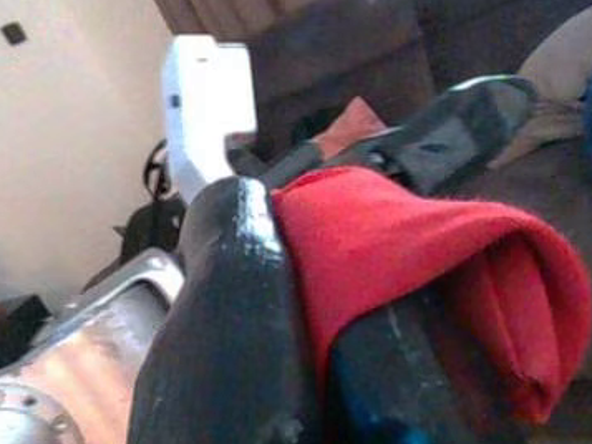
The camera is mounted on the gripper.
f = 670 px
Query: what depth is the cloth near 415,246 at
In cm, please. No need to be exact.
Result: 7cm
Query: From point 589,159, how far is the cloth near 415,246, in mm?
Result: 1079mm
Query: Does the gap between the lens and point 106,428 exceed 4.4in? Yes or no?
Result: Yes
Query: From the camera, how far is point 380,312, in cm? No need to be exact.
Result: 6cm
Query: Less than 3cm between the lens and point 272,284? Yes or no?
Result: No
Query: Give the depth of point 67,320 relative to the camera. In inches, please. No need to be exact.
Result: 10in
